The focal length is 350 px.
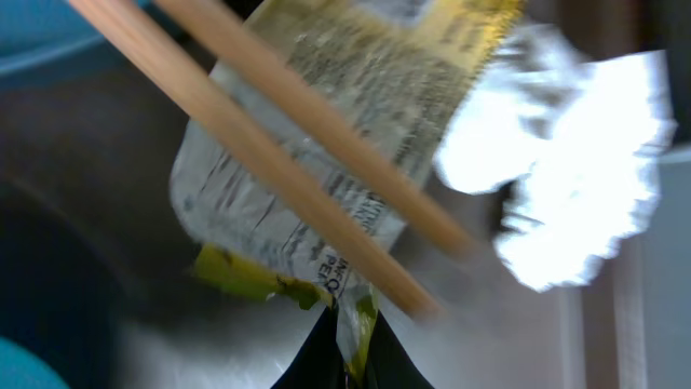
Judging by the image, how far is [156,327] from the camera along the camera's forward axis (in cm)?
10.8

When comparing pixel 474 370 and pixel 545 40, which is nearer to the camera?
pixel 545 40

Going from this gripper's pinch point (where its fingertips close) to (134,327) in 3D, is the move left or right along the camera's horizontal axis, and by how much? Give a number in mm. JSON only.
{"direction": "left", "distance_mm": 65}

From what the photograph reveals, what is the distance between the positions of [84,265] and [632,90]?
0.527ft

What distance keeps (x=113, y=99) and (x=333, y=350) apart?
0.095 m

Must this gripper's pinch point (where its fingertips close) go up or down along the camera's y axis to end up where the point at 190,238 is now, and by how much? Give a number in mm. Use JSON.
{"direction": "up", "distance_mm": 20}

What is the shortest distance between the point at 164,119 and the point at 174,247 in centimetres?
3.9

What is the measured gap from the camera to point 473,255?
12.4 cm

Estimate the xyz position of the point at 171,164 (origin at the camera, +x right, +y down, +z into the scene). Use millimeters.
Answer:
(-54, -9, 106)

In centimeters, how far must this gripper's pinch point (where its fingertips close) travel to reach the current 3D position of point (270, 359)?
3.7

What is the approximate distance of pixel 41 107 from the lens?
0.326ft

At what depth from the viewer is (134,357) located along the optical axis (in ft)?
0.351

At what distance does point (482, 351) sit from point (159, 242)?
4.58 inches

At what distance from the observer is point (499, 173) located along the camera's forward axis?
0.360ft

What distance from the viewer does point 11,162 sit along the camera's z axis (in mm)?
99

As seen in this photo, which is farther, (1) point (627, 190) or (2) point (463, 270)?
(2) point (463, 270)

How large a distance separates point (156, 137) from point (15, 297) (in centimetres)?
6.1

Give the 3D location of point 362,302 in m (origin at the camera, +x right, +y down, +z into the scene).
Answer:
(0.003, 0.024, 0.079)

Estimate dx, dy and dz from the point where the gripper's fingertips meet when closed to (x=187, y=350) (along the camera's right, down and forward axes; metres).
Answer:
(-0.050, 0.015, 0.014)

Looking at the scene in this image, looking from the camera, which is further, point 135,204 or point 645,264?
point 645,264

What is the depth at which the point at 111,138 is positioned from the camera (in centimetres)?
10.3

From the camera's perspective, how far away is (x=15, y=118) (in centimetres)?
9.8

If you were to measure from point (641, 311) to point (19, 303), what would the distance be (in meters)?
0.214

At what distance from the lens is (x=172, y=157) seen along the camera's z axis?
106 mm

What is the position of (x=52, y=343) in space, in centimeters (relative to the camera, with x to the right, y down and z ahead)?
(-8.8, 4.4, 10.3)
